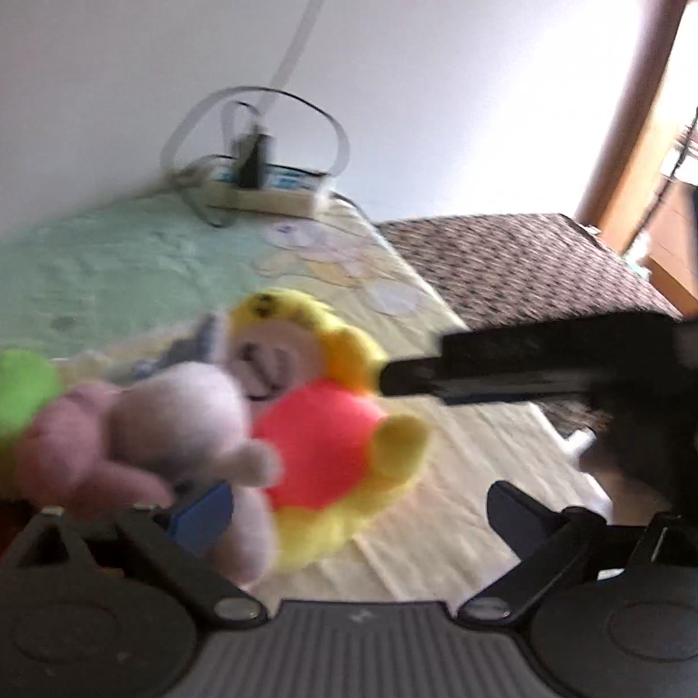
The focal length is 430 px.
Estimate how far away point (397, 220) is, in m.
0.807
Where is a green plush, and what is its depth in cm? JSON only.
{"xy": [18, 381], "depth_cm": 22.9}
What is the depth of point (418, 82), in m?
0.583
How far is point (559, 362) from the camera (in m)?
0.122
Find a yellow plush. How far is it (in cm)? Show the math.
Location: (308, 370)
Opposite edges: (302, 293), (360, 528)
Apparent size = sqrt((360 - 302)^2 + (528 - 293)^2) = 242 px
True size ≈ 15.9 cm
Depth = focal length * true size / apparent size = 430 * 15.9 / 242 = 28.3 cm
